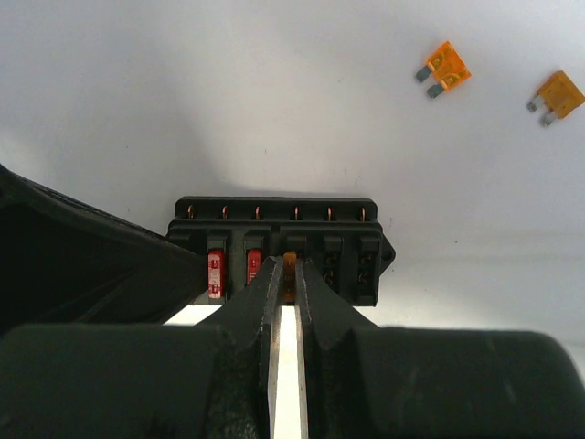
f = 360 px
(1) How far from the camera would you say pixel (551, 131) is?
[a] 9.2 cm
[b] 30.9 cm
[c] 16.9 cm
Solution: c
(2) Can you estimate how far pixel (485, 283) is from pixel (257, 198)?
[a] 1.9 cm
[b] 12.6 cm
[c] 6.7 cm
[d] 3.6 cm
Solution: b
(3) Report the depth value at pixel (257, 198).
[a] 16.7 cm
[b] 61.6 cm
[c] 39.9 cm
[d] 25.8 cm
Solution: a
